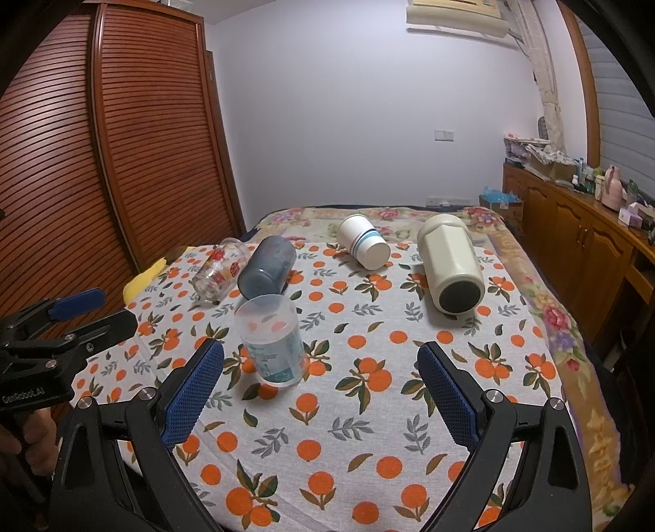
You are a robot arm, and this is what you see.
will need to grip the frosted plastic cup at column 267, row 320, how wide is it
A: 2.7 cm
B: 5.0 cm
B
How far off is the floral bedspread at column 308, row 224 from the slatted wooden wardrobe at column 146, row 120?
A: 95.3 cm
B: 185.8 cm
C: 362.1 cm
A
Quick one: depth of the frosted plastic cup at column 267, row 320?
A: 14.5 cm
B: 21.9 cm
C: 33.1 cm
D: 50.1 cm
B
